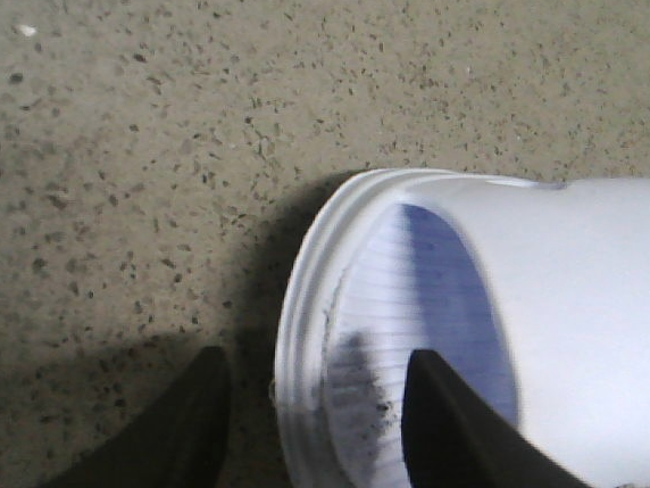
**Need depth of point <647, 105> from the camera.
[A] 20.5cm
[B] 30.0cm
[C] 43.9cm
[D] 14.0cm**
B

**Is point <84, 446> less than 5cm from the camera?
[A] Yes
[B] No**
B

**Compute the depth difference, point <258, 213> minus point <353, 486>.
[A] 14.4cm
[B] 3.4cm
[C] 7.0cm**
B

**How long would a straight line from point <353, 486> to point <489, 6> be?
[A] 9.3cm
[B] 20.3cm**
B

